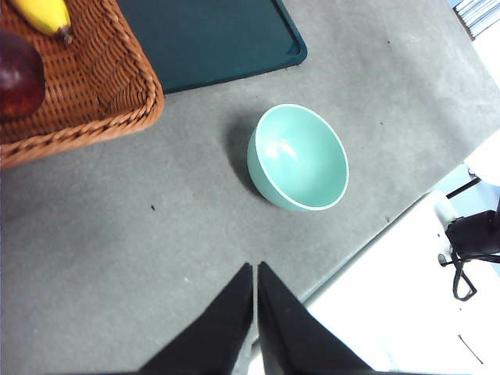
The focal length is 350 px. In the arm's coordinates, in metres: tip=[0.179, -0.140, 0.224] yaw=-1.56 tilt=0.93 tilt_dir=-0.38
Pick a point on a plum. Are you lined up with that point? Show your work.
Plum: pixel (16, 74)
Going straight down, the gripper lands at: (140, 329)
Gap right in the picture ≈ -0.119 m
Gap up in the picture ≈ 0.147 m
Picture right, in the arm's axes = (cos(yaw), sin(yaw)) = (cos(-1.56), sin(-1.56)) = (0.011, -1.000)
Picture up, in the arm's axes = (-sin(yaw), cos(yaw)) = (1.000, 0.011)
Move = gap right * picture right + gap up * picture up = -0.119 * (0.011, -1.000) + 0.147 * (1.000, 0.011) = (0.146, 0.121) m
Goal = tip + move = (0.179, -0.140) + (0.146, 0.121) = (0.325, -0.019) m
Distance to move = sqrt(0.146^2 + 0.121^2) = 0.190 m
Lined up (within 0.02 m)? 0.190 >= 0.02, so no
